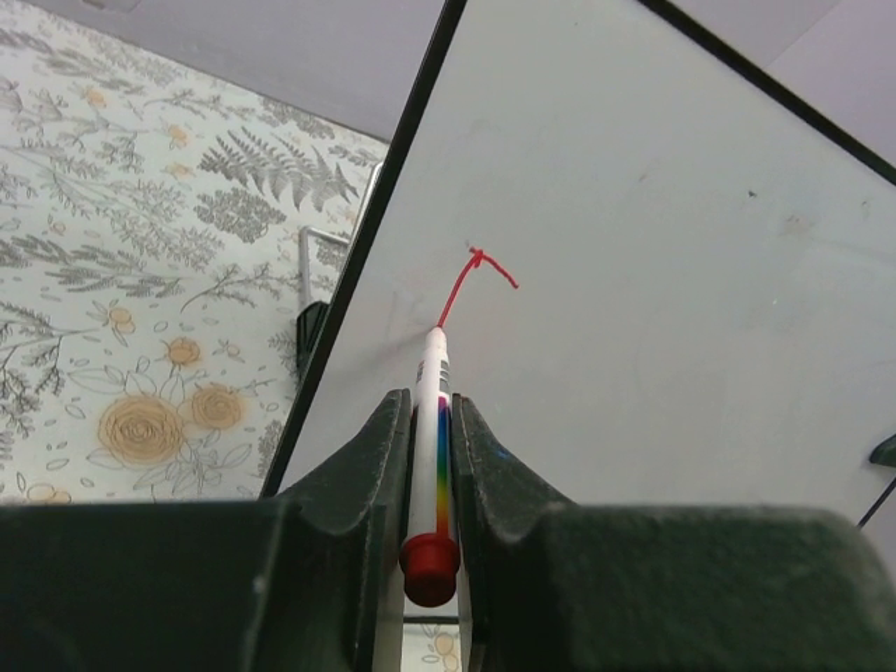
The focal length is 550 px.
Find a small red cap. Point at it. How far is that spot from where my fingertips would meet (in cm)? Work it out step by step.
Where the fingertips would meet: pixel (431, 407), depth ≈ 14.9 cm
Small red cap: pixel (430, 556), depth ≈ 8.7 cm
Ahead = object depth - fingertip depth = 8.7 - 14.9 = -6.2 cm
Right of the fingertips ≈ 0.0 cm
Down from the fingertips ≈ 1.6 cm
Distance = √(ahead² + right² + down²) = √((-6.2)² + 0.0² + 1.6²) = 6.4 cm
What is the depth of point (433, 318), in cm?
20.8
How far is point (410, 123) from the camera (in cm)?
17.5
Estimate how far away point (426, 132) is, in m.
0.18
